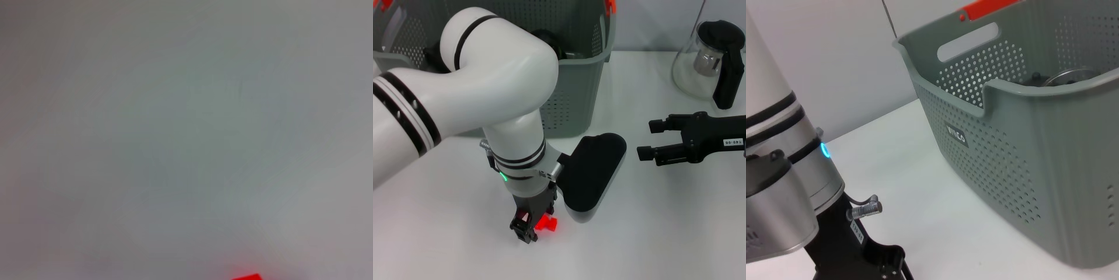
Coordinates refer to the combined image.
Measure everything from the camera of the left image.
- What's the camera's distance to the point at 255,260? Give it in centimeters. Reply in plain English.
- The point at 255,260 sits 18.9 centimetres from the camera.
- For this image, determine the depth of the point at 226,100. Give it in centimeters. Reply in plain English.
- The distance between the lens and the point at 226,100 is 19.7 centimetres.
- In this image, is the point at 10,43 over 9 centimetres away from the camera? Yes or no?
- Yes
